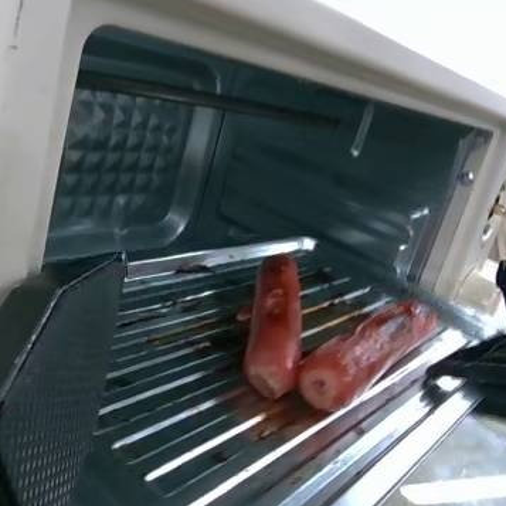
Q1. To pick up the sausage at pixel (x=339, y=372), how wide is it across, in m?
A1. 0.022m.

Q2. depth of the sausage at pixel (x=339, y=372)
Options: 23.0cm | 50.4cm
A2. 23.0cm

